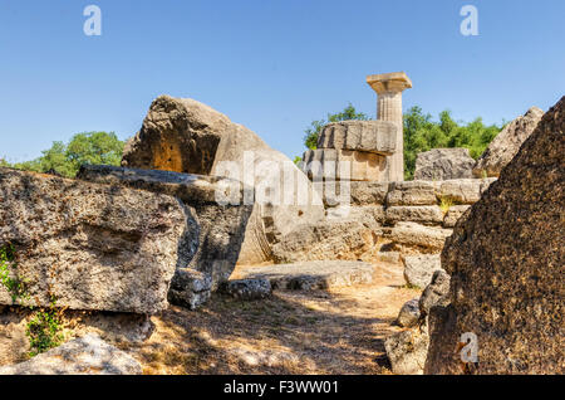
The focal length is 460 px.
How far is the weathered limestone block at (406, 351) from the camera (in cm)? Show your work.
Edge pixels: (406, 329), (406, 374)
Actual span ≈ 28.5 cm
Span in the image = 374 - 329 = 45 px
Depth = focal length * actual span / span in the image = 460 * 28.5 / 45 = 291.3 cm
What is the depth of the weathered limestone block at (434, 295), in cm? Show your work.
Edge pixels: (447, 273), (422, 315)
Actual span ≈ 36.6 cm
Span in the image = sqrt((447 - 422)^2 + (315 - 273)^2) = 49 px
Depth = focal length * actual span / span in the image = 460 * 36.6 / 49 = 343.6 cm
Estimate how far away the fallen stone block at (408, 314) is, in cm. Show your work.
Edge pixels: (409, 300), (409, 326)
Actual span ≈ 22.1 cm
Span in the image = 326 - 300 = 26 px
Depth = focal length * actual span / span in the image = 460 * 22.1 / 26 = 391.0 cm
